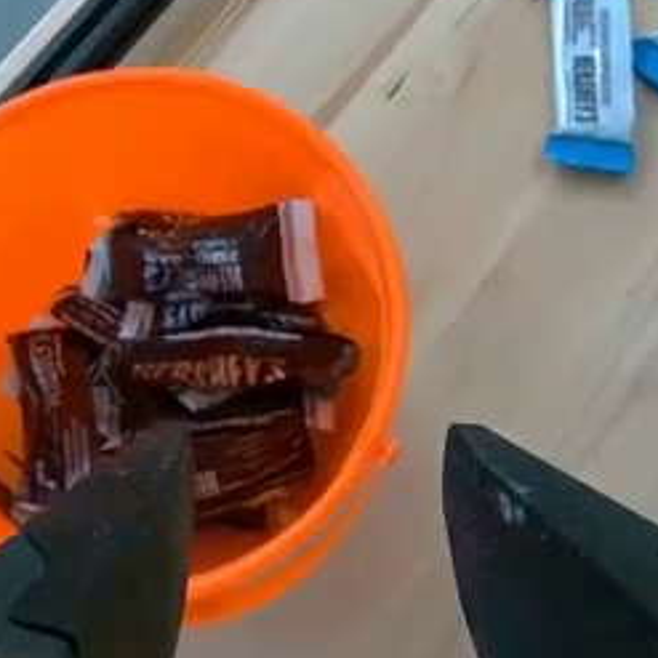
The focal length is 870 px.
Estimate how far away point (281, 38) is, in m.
0.377
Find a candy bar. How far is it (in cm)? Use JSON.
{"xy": [590, 142], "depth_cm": 33.5}
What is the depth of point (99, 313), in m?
0.293
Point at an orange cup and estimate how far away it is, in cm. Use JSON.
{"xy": [121, 139], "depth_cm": 26.3}
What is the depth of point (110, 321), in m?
0.289
